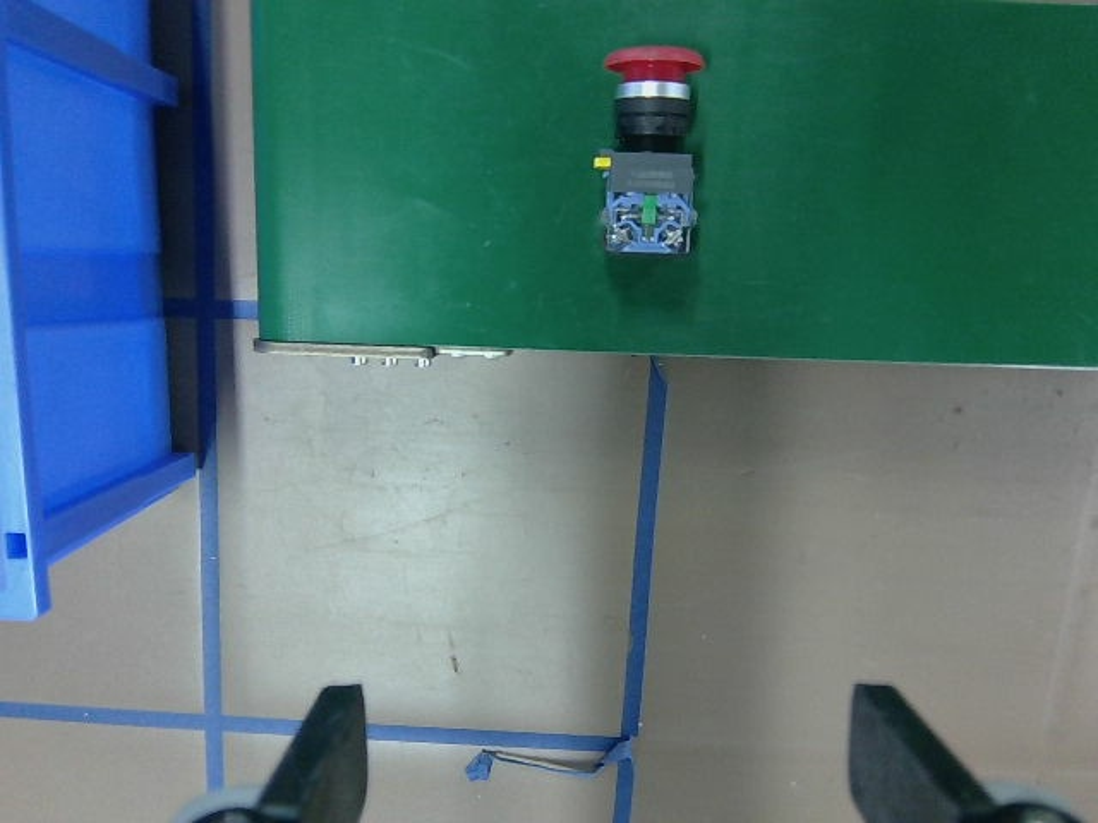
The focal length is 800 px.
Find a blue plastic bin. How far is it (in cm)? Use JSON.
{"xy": [86, 438], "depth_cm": 34.5}
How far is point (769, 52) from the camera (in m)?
0.326
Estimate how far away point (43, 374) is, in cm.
31.4
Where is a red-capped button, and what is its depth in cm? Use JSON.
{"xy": [639, 60], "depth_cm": 31.7}
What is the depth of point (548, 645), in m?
0.447
